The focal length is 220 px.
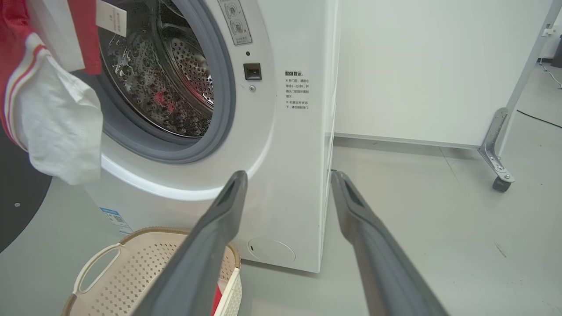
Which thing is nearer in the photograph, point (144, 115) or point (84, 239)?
point (144, 115)

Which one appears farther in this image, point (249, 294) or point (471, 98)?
point (471, 98)

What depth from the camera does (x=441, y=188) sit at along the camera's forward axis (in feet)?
2.225

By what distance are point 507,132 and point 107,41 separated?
114.5 centimetres

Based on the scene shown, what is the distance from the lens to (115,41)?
41.7cm

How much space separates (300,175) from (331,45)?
16.8cm

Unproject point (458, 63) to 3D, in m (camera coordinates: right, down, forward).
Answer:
(0.522, -0.272, 0.612)

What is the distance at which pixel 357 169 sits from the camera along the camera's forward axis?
0.783 m

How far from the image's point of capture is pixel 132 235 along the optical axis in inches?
17.06

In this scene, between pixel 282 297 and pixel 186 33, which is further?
pixel 186 33

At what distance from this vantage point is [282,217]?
36.9 cm

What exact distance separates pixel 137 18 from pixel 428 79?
82.0 cm

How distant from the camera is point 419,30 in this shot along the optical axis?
0.592 meters

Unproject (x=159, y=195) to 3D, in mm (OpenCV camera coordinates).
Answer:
(-237, 76, 419)

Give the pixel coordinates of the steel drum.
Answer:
(176, 79)

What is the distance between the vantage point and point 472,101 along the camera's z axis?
2.168 feet

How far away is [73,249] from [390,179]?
3.247 ft

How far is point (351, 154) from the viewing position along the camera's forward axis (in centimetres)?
86.6
